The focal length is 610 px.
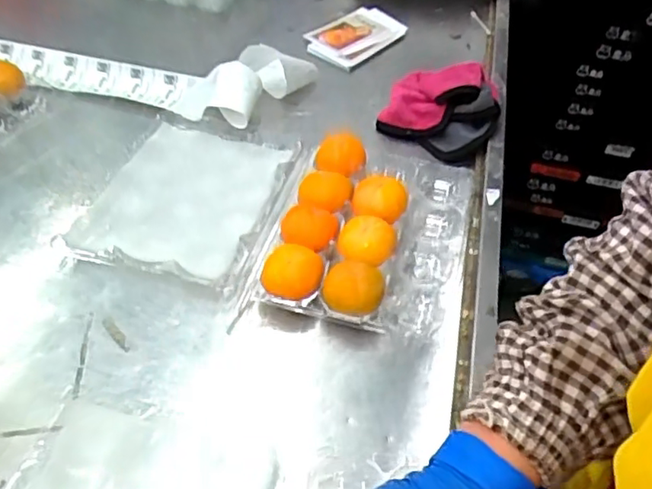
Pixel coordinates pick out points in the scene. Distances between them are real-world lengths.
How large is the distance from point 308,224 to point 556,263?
1036 millimetres

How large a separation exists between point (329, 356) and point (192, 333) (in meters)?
0.114

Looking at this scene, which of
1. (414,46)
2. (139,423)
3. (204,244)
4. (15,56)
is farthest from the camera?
(414,46)

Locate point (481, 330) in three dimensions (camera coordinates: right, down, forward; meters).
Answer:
(0.127, 0.071, 0.495)

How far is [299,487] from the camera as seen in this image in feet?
1.410

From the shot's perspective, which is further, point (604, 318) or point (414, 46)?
point (414, 46)

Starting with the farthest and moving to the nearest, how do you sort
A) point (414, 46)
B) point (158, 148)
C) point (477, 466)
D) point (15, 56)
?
point (414, 46) > point (15, 56) > point (158, 148) > point (477, 466)

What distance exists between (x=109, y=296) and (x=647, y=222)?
0.407m

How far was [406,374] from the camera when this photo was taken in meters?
0.491

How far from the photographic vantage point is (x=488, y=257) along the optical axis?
54.4 cm

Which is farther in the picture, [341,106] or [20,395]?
[341,106]

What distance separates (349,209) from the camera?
55.5 centimetres

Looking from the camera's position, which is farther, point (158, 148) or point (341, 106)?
point (341, 106)

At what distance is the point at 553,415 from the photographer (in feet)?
1.008

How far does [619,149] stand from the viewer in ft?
3.733

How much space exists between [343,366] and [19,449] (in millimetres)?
240

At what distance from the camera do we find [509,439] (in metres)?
0.307

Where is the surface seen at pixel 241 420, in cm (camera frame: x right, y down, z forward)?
(-6.2, 12.9, 44.6)

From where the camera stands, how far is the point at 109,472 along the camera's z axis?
0.420 meters

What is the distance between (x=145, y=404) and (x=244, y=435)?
0.074m

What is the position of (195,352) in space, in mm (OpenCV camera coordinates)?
(-104, 86, 488)

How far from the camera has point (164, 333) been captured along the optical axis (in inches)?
19.57

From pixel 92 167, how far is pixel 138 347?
0.733 ft
